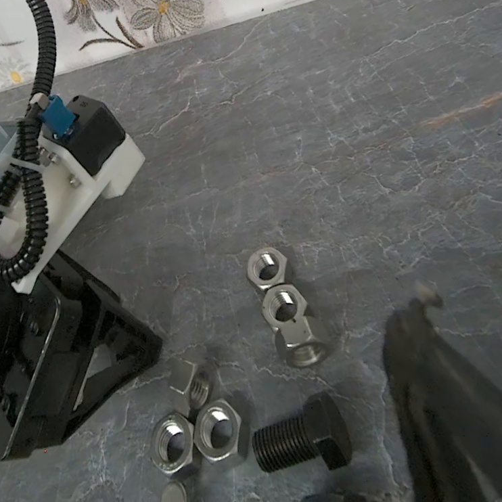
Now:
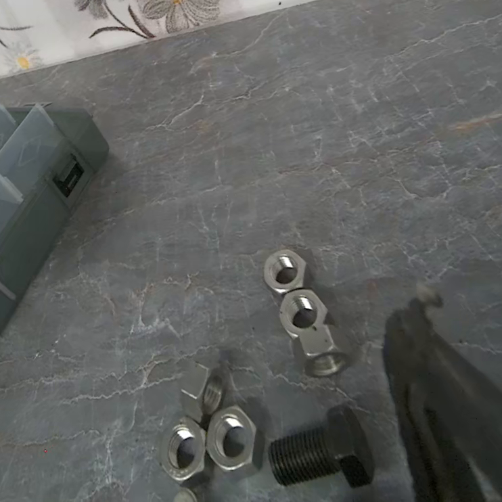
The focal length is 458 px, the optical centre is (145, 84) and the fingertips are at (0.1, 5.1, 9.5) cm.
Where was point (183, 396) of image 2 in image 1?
[171, 393]
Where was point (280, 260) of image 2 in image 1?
[262, 258]
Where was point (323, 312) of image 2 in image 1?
[302, 305]
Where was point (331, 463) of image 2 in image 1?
[311, 448]
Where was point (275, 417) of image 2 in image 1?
[259, 408]
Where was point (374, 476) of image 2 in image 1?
[351, 459]
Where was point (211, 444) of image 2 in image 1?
[199, 437]
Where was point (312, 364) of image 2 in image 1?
[292, 355]
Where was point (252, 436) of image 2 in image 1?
[237, 427]
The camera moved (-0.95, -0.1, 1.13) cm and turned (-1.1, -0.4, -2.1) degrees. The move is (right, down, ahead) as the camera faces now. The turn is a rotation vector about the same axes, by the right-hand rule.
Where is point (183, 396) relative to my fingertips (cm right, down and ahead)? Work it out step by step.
In image 1: (171, 393)
Lens distortion: small
Without the rotation = (171, 393) rotated by (1.1, 0.4, 2.1) degrees = (163, 381)
Parallax in x = 163 − 183 = -20 px
Pixels from centre = 163 − 145 = 18 px
Depth = (focal length × move right − pixels from centre × move ahead) / parallax = (458 × (-0.95) − 18 × 1.13) / (-20) = (-435.1 − 20.34) / (-20) = -455.44 / (-20) = 22.8 cm
Right of the camera ≈ 1.9 cm
Down from the camera ≈ 14.5 cm
Offset = (right, down, depth) − fingertips = (1.9, 14.5, 22.8) − (0.1, 5.1, 9.5) = (1.8, 9.4, 13.3) cm
Between the fingers? no
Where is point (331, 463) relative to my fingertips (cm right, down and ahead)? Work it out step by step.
In image 1: (311, 448)
Lens distortion: small
Without the rotation = (311, 448) rotated by (1.1, 0.4, 2.1) degrees = (299, 441)
Parallax in x = 299 − 331 = -32 px
Pixels from centre = 299 − 145 = 154 px
Depth = (focal length × move right − pixels from centre × move ahead) / parallax = (458 × (-0.95) − 154 × 1.13) / (-32) = (-435.1 − 174.02) / (-32) = -609.12 / (-32) = 19.0 cm
Right of the camera ≈ 7.7 cm
Down from the camera ≈ 14.7 cm
Offset = (right, down, depth) − fingertips = (7.7, 14.7, 19.0) − (0.1, 5.1, 9.5) = (7.6, 9.6, 9.5) cm
Between the fingers? no
